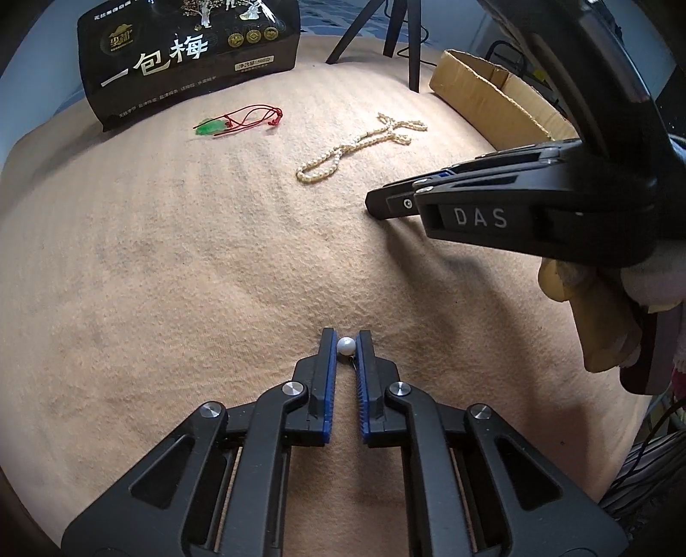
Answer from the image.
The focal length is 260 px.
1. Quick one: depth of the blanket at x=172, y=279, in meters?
around 0.120 m
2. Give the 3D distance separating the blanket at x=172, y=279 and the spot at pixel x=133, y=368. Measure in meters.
around 0.053 m
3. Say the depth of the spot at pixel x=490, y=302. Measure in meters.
around 0.145 m
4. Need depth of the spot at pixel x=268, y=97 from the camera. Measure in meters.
around 0.206 m
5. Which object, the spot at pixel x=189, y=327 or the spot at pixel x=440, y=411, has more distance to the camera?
the spot at pixel x=189, y=327
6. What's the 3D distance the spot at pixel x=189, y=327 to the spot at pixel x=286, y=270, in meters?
around 0.058 m
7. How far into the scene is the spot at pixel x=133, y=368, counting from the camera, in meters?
around 0.095 m
